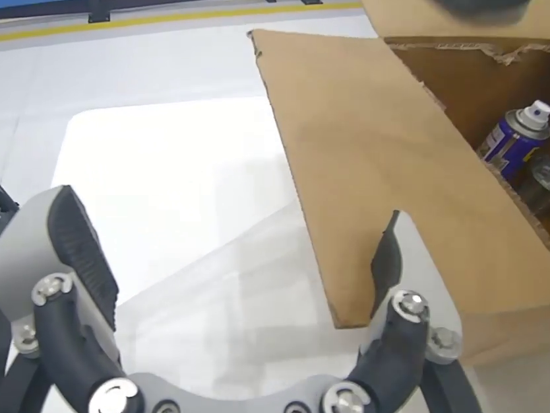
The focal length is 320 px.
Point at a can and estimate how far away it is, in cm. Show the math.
Position in the image: (522, 130)
Edge pixels: (501, 119), (535, 150)
Size in pixels = sqrt((535 - 501)^2 + (150 - 119)^2) = 46 px
Actual size: about 4.3 cm
Depth = focal length * actual size / size in pixels = 320 * 4.3 / 46 = 29.9 cm
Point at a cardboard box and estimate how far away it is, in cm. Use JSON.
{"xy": [382, 125], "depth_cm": 19.0}
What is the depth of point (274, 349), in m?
0.262
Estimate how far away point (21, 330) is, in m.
0.078
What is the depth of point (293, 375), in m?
0.250
